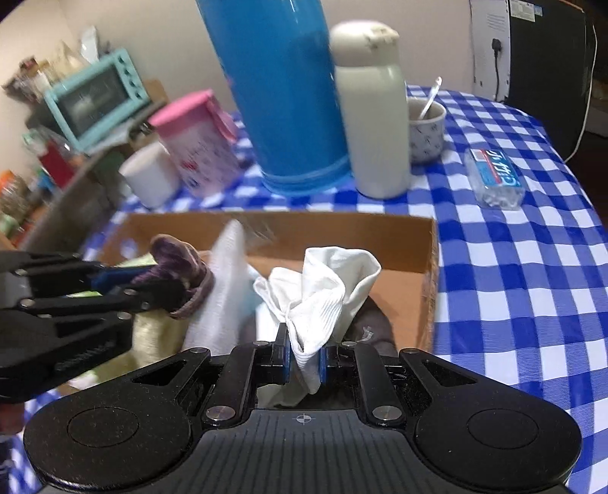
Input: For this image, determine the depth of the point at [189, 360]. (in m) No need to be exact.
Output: About 0.08 m.
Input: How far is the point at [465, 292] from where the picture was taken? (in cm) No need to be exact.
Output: I'd say 21 cm.
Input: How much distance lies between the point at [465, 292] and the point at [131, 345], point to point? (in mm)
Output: Around 239 mm.
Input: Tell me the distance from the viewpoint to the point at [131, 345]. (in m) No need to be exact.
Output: The point at [131, 345] sits about 0.12 m away.
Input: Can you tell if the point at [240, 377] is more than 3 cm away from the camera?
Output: yes
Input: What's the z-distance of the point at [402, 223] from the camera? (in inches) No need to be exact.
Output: Approximately 8 in.
